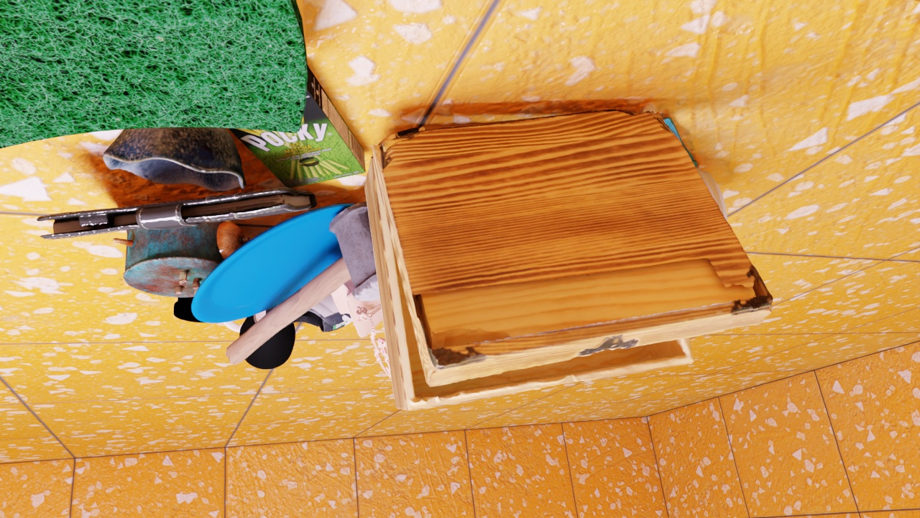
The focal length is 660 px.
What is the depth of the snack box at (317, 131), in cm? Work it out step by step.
Opposite edges: (230, 129), (364, 171)
Real span ≈ 12.2 cm
Span in pixels = sqrt((364 - 230)^2 + (171 - 129)^2) = 140 px
Depth = focal length * real span / span in pixels = 660 * 12.2 / 140 = 57.5 cm
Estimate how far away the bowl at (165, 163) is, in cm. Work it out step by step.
Opposite edges: (103, 159), (241, 160)
Real span ≈ 11.3 cm
Span in pixels = sqrt((241 - 103)^2 + (160 - 159)^2) = 138 px
Depth = focal length * real span / span in pixels = 660 * 11.3 / 138 = 54.0 cm
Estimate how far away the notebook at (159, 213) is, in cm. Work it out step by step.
Opposite edges: (53, 227), (315, 199)
Real span ≈ 25.0 cm
Span in pixels = sqrt((315 - 53)^2 + (227 - 199)^2) = 263 px
Depth = focal length * real span / span in pixels = 660 * 25.0 / 263 = 62.7 cm
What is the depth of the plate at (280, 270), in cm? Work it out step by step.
Opposite edges: (192, 309), (348, 204)
Real span ≈ 21.6 cm
Span in pixels = sqrt((348 - 192)^2 + (309 - 204)^2) = 188 px
Depth = focal length * real span / span in pixels = 660 * 21.6 / 188 = 75.8 cm
